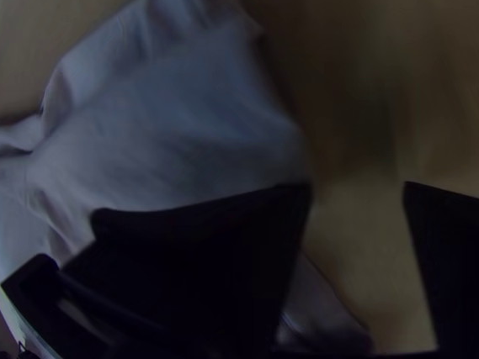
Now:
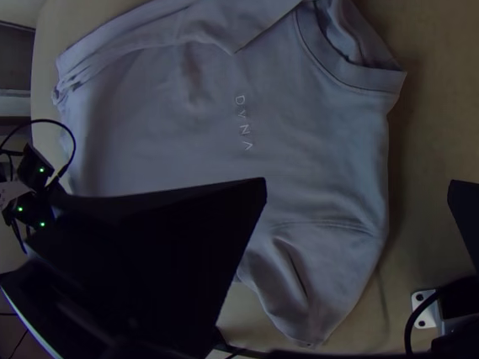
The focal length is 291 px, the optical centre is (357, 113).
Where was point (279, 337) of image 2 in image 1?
out of view
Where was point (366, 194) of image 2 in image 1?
out of view
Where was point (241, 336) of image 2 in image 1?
out of view
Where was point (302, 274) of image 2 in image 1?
out of view
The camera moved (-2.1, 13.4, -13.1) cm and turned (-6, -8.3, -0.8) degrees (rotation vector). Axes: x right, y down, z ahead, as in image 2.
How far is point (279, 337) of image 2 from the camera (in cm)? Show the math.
Match in image 1: out of view, so can't triangulate
Estimated depth ≈ 27.1 cm
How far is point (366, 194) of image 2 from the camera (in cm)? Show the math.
Match in image 1: out of view, so can't triangulate
Estimated depth ≈ 24.8 cm
